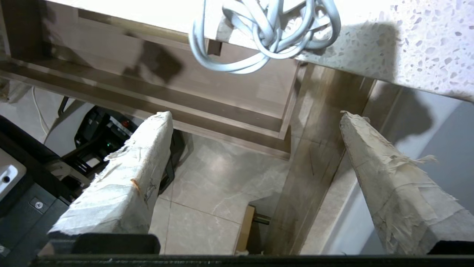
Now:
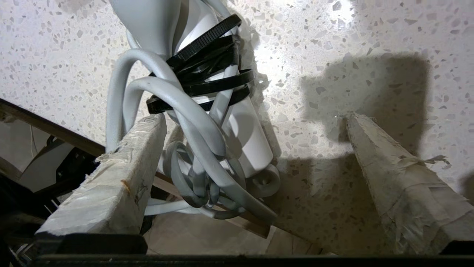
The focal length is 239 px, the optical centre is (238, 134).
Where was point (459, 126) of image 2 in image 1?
out of view
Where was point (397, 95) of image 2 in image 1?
out of view
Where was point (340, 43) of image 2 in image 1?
out of view
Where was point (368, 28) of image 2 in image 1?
out of view
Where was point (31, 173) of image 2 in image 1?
[50, 145]
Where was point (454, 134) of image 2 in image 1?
out of view
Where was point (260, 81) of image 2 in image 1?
out of view
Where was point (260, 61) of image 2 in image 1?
out of view
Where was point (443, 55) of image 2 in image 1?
out of view
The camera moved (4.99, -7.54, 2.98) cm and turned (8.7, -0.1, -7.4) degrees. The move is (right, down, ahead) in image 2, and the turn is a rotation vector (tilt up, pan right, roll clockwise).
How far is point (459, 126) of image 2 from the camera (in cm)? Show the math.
Same point in image 1: out of view, so can't triangulate
Estimated depth ≈ 11.8 cm
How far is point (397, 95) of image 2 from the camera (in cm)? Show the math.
Same point in image 1: out of view, so can't triangulate
Estimated depth ≈ 12.6 cm
